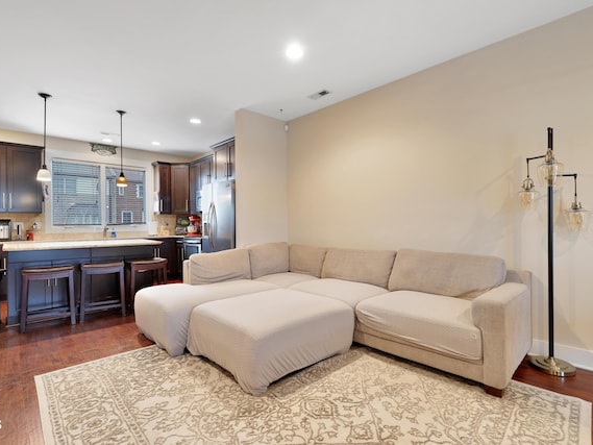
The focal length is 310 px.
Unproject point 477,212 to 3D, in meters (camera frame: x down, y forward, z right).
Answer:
(-0.10, 2.91, 1.74)

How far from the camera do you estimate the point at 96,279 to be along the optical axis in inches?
164

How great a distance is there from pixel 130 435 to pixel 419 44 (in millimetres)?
3593

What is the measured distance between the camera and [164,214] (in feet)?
22.7

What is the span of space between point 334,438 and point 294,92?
348 centimetres

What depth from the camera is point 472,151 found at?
2.94 metres

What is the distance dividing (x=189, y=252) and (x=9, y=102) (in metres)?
3.40

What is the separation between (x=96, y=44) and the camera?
2.71 metres

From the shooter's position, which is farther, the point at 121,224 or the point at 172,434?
the point at 121,224

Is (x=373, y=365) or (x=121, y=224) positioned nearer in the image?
(x=373, y=365)

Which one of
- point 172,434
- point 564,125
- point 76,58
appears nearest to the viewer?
point 172,434

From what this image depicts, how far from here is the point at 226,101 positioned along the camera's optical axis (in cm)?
401

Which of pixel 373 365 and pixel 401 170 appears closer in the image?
pixel 373 365

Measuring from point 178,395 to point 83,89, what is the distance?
11.6 feet

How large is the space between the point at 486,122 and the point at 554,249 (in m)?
1.27

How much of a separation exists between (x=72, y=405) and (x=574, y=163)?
13.3ft

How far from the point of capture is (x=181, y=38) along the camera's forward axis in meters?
2.64

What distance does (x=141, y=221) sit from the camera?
6.70 metres

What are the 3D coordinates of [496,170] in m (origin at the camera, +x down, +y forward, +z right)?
(-0.48, 2.79, 1.85)

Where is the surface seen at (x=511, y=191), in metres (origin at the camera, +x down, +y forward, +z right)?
(-0.28, 2.70, 1.92)

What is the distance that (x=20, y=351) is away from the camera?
2.90 meters

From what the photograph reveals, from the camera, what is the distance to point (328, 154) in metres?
4.25

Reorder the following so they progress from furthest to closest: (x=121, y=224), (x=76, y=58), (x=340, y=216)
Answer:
(x=121, y=224), (x=340, y=216), (x=76, y=58)
